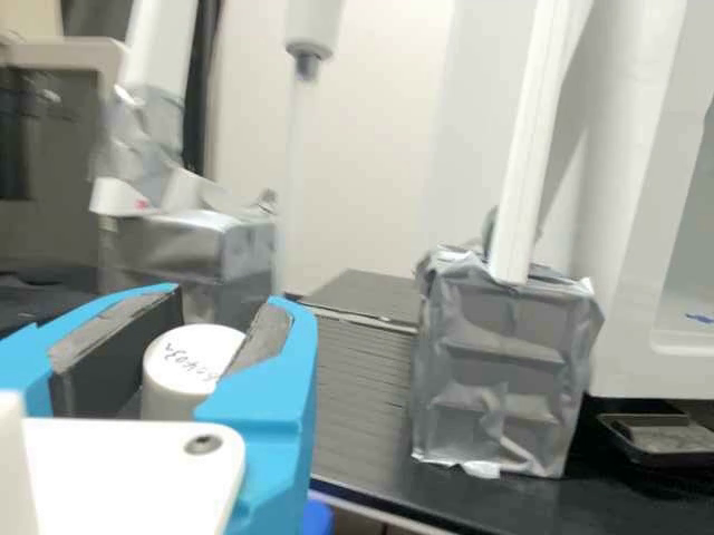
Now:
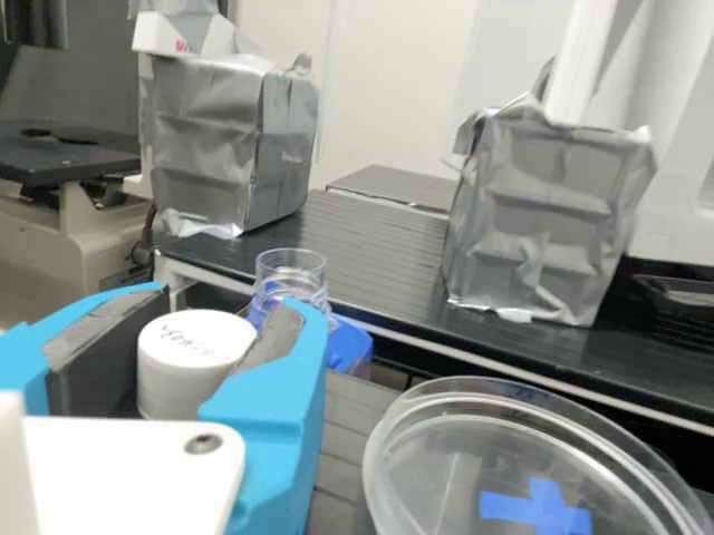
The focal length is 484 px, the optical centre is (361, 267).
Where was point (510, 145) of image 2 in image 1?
[459, 300]
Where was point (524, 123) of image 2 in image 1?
[470, 280]
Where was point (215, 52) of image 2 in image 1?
[178, 205]
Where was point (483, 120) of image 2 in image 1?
[434, 272]
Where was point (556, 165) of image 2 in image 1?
[505, 318]
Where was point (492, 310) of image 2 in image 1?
[458, 465]
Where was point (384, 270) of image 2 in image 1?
[348, 416]
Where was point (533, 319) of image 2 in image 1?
[502, 472]
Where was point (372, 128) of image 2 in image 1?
[347, 228]
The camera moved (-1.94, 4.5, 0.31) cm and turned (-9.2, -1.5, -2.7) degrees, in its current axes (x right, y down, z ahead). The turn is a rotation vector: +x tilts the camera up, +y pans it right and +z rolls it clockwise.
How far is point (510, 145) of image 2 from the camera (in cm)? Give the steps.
Same point in image 1: (459, 300)
Lens distortion: small
With the camera's turn undone = (459, 300) rotated by (9.2, 1.5, 2.7) degrees = (473, 227)
Parallax in y = 227 - 145 = 82 px
Pixels from centre = 227 - 267 = -40 px
Depth = (focal length * move down - pixels from centre * move ahead) / parallax = (484 * 4.5 - (-40) * 0.31) / 82 = (2178 - (-12.4)) / 82 = 2190.4 / 82 = 26.7 cm
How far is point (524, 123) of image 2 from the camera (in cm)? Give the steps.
Same point in image 1: (470, 280)
Lens distortion: small
With the camera's turn undone = (470, 280) rotated by (9.2, 1.5, 2.7) degrees = (485, 207)
Parallax in y = 207 - 123 = 84 px
Pixels from centre = 207 - 267 = -60 px
Depth = (focal length * move down - pixels from centre * move ahead) / parallax = (484 * 4.5 - (-60) * 0.31) / 84 = (2178 - (-18.6)) / 84 = 2196.6 / 84 = 26.1 cm
